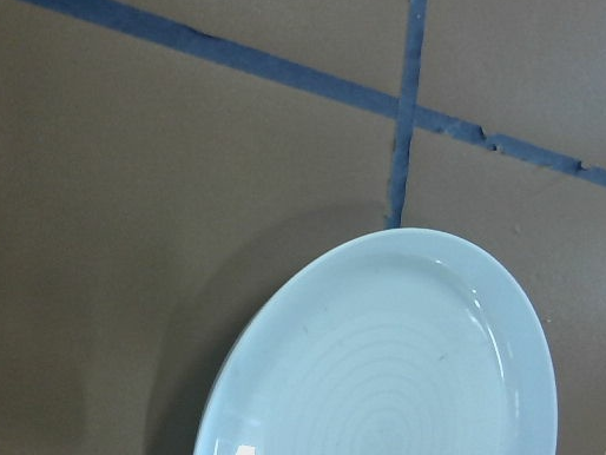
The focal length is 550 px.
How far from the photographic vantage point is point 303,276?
20.0 centimetres

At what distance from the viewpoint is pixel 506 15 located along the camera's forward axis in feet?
0.932

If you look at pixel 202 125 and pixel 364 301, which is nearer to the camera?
pixel 202 125

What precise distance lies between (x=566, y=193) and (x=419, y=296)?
12.3cm

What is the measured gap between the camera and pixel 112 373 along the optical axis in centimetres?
18.3

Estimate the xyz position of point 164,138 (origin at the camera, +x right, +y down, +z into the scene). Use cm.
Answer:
(-4.9, -3.1, 19.3)

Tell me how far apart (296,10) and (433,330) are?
0.497 ft

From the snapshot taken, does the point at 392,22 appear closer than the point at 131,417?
No

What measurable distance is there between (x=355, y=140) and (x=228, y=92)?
2.36 inches

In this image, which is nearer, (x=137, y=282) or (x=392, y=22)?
(x=137, y=282)

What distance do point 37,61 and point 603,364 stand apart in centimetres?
33.1

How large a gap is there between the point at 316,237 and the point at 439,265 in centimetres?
6.0

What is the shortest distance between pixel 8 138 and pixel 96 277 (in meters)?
0.051

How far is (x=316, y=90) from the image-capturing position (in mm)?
226

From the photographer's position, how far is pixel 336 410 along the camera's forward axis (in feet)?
0.739

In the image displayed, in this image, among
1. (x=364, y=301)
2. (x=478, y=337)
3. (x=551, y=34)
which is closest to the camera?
(x=364, y=301)

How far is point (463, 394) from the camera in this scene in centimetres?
26.2

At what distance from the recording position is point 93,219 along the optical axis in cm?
18.1

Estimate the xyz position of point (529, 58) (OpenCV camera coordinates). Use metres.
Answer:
(0.119, -0.089, 0.293)

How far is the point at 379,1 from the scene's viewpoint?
0.243m

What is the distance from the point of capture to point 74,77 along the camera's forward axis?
0.178m

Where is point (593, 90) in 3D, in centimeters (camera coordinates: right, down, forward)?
(16.7, -7.9, 32.2)

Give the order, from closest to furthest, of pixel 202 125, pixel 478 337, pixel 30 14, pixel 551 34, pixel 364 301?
1. pixel 30 14
2. pixel 202 125
3. pixel 364 301
4. pixel 478 337
5. pixel 551 34
